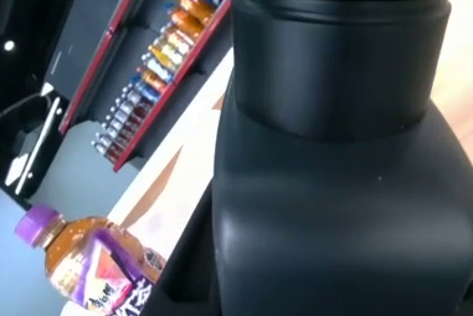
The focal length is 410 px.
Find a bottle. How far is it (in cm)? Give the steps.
Pixel: (104, 269)
Edge pixels: (63, 293), (107, 220)
Apparent size = sqrt((107 - 63)**2 + (293 - 220)**2) = 85 px
Real size ~ 6.1 cm
Depth = focal length * real size / apparent size = 410 * 6.1 / 85 = 29.4 cm
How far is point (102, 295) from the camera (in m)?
0.30
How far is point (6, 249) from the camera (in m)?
0.63
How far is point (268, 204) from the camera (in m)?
0.06
